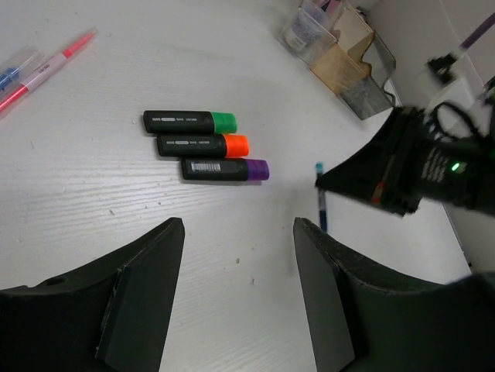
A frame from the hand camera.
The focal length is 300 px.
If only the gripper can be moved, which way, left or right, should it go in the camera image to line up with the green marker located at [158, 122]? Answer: left
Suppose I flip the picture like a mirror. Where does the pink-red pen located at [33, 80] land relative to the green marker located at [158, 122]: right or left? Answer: right
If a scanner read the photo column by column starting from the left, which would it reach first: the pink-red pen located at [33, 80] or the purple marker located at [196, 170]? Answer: the pink-red pen
